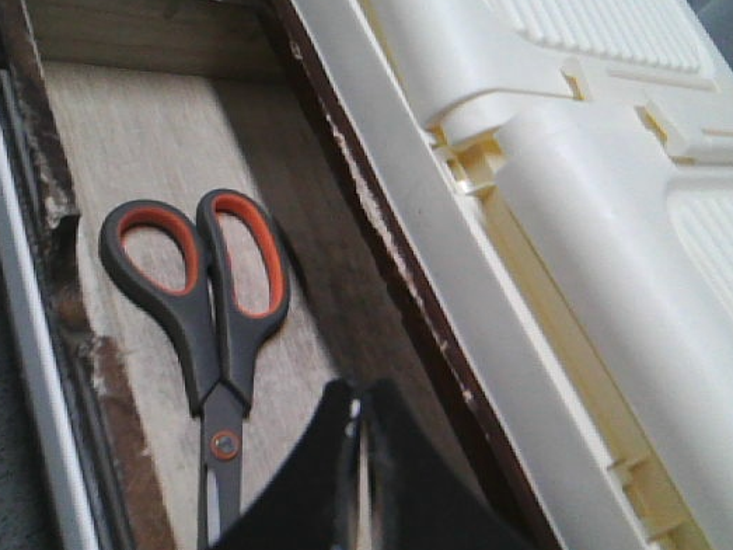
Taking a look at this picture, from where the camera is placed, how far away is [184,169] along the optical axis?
0.321 metres

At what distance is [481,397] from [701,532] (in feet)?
0.232

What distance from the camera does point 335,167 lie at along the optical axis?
0.858 feet

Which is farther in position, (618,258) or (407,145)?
(407,145)

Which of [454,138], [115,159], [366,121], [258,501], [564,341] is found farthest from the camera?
[115,159]

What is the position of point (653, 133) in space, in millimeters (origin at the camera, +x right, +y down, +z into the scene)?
(99, -49, 236)

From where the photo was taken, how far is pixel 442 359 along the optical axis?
0.753 ft

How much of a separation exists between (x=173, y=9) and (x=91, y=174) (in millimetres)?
85

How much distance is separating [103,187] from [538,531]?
21.6 centimetres

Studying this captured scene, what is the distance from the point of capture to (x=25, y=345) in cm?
21.0

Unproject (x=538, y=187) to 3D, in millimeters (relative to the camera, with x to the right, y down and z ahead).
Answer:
(52, -26, 206)

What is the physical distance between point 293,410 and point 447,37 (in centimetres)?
15.8

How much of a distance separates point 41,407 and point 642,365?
169mm

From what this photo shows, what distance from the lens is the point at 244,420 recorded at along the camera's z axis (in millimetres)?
271

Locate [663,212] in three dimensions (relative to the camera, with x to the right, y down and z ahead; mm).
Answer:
(91, -19, 211)

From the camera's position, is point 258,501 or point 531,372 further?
point 531,372

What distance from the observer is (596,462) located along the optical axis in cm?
19.9

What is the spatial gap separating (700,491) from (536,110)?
117mm

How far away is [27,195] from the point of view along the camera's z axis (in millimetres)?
214

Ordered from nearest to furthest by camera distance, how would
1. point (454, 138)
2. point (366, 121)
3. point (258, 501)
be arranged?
point (258, 501) < point (454, 138) < point (366, 121)

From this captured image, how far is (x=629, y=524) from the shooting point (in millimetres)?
193

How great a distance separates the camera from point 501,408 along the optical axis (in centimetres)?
22.2

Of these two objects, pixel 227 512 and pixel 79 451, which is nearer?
pixel 79 451
